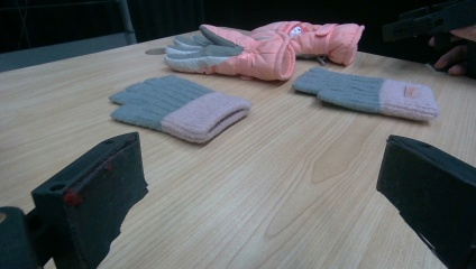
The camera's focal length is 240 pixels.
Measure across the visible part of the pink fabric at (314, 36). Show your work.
Actual size ~ 16.9 cm
Endpoints: (265, 25), (357, 46)
Apparent size = sqrt((357 - 265)**2 + (46 - 25)**2) = 94 px
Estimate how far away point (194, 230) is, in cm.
14.7
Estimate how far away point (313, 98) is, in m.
0.30
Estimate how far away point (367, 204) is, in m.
0.16
